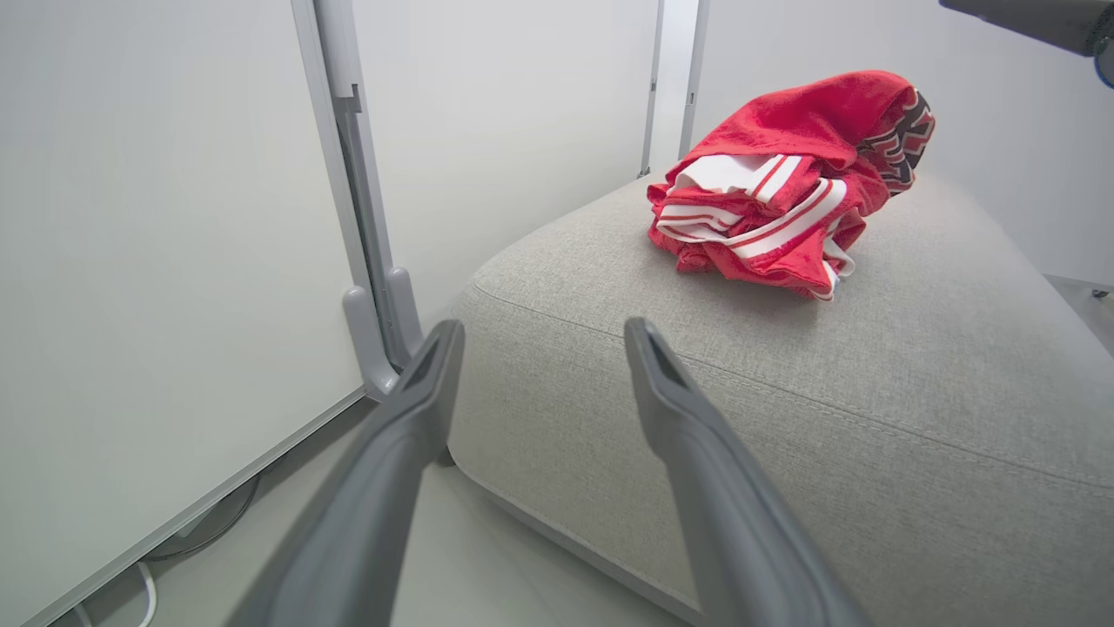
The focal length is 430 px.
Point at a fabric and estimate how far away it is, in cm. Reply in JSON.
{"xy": [763, 201], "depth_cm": 28.5}
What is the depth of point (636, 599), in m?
0.469
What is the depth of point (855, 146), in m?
0.315
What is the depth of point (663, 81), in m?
1.286
